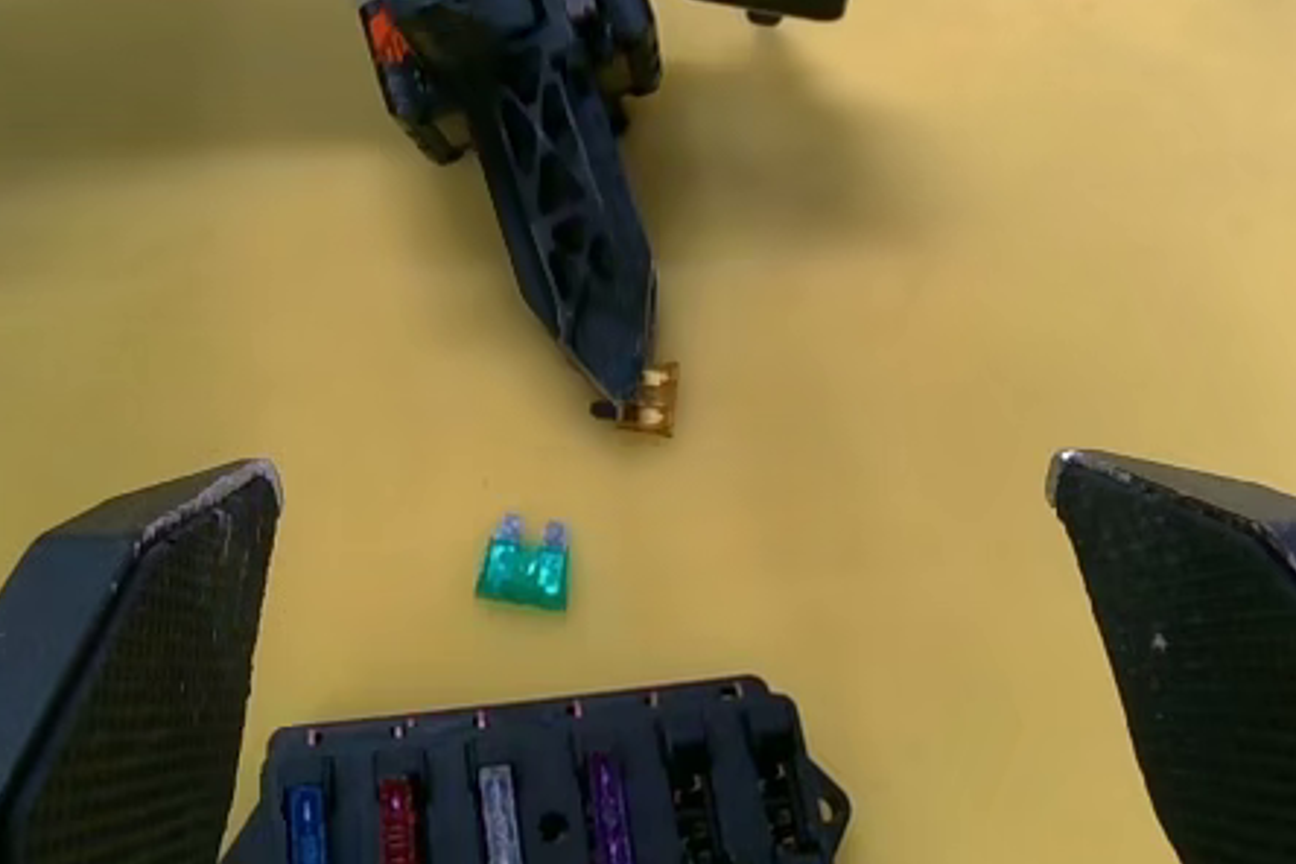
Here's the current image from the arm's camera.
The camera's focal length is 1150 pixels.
Grasp planning: width of the green fuse at 529,573 (metres)? Leave out the unit.
Answer:
0.017
So how far is the fuse box at 541,859 from the amber fuse at 652,410 (metres)? Leave out the unit.
Answer:
0.101
If I'm looking through this camera, how far away is the amber fuse at 652,410 (metres)? Leave out the unit.
Answer:
0.250
